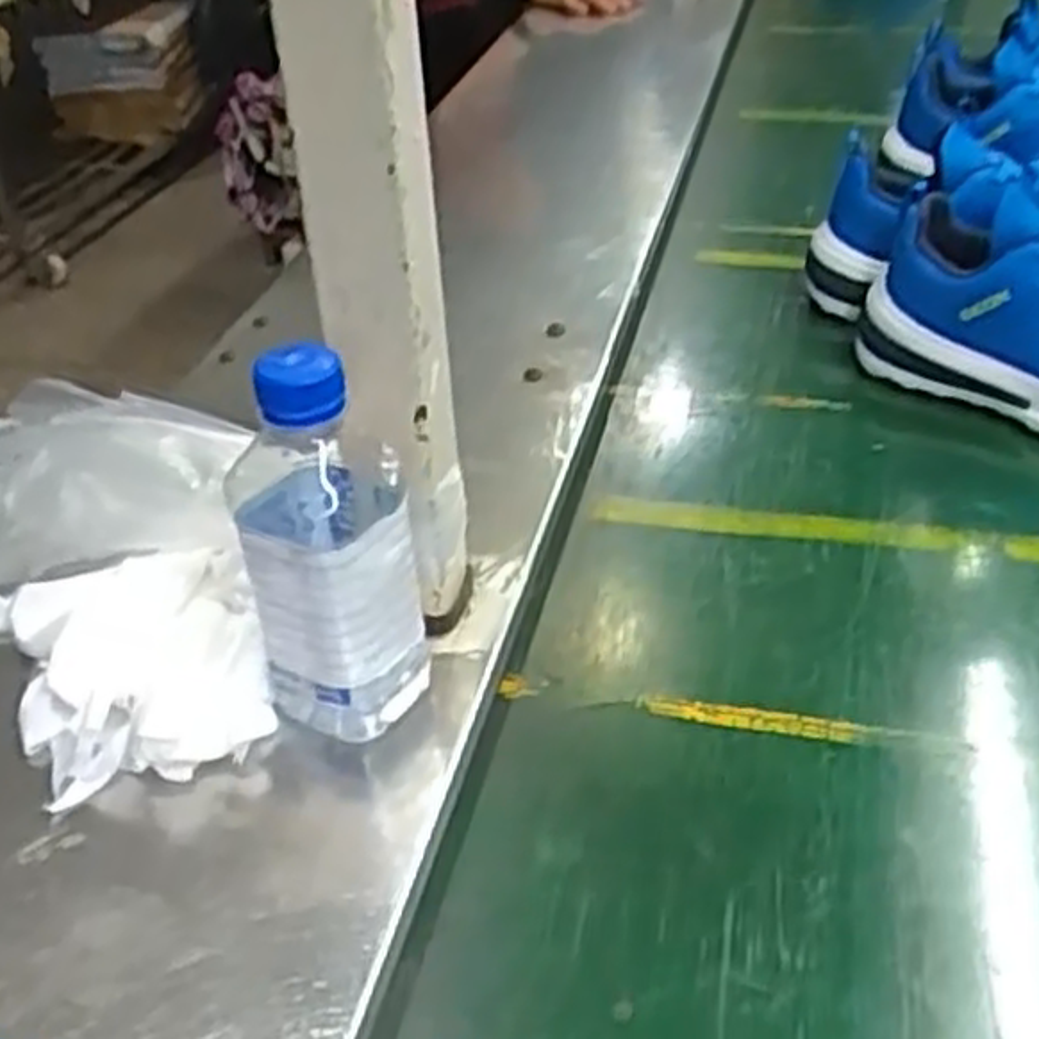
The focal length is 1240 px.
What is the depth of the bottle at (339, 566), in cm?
49.7
